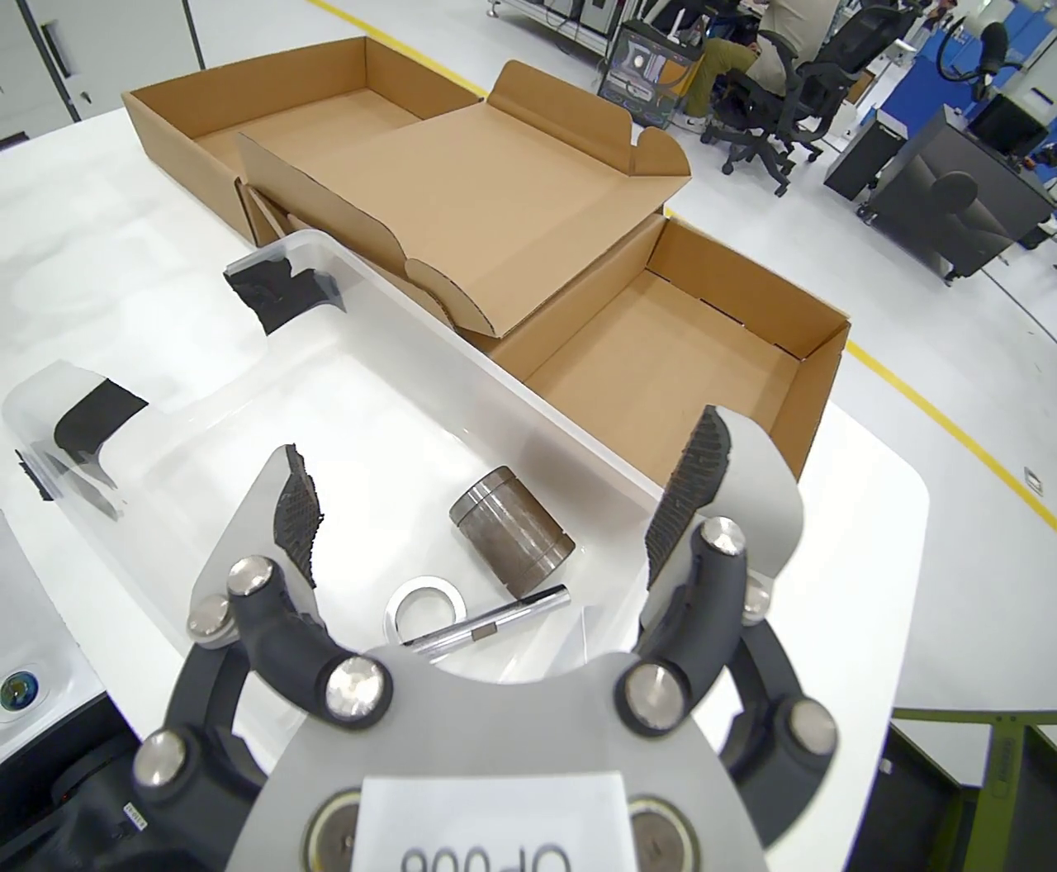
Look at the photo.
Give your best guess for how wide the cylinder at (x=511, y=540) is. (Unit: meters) Close to 0.050 meters.
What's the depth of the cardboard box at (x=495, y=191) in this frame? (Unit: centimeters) 36.4 centimeters or so.
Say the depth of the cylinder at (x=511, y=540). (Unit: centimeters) I'd say 24.1 centimeters.
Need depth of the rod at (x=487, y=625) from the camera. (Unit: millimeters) Approximately 246 millimeters.
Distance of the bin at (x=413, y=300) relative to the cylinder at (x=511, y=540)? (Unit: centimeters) It comes to 16.3 centimeters.
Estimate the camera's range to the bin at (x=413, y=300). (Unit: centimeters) Estimated at 25.1 centimeters.
